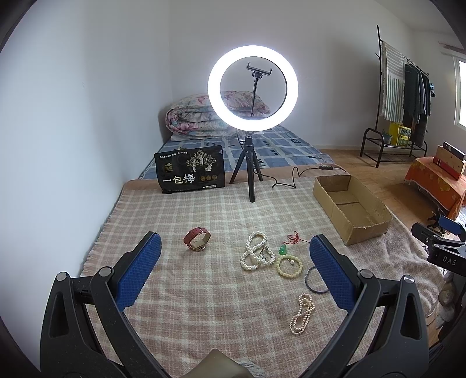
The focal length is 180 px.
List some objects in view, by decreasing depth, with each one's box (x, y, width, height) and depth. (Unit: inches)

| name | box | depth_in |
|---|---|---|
| floral folded quilt | [166, 91, 104, 48] | 46.1 |
| black snack bag | [154, 146, 71, 47] | 23.4 |
| cardboard box | [313, 175, 79, 71] | 17.8 |
| ring light | [208, 45, 90, 87] | 16.0 |
| red wristwatch | [183, 227, 28, 25] | 15.4 |
| pearl necklace | [240, 231, 36, 39] | 15.1 |
| pearl necklace | [290, 293, 25, 42] | 10.6 |

